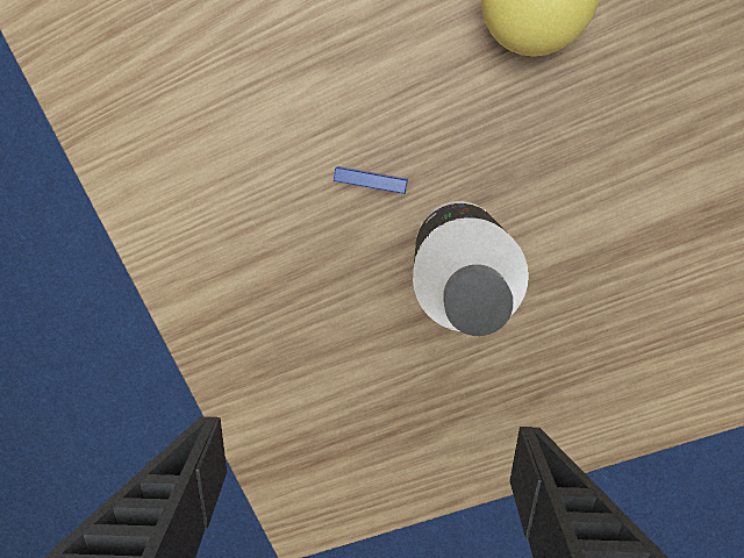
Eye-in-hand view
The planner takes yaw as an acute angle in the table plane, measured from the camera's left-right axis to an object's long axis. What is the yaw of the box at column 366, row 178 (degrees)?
10

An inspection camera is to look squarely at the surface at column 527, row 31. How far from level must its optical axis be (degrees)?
38

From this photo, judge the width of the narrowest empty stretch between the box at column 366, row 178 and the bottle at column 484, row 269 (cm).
2.2

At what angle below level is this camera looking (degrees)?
75

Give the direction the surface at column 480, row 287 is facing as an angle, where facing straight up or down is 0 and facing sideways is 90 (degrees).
0

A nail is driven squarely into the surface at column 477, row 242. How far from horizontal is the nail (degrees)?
29

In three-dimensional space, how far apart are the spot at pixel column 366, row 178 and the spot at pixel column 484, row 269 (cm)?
15.2

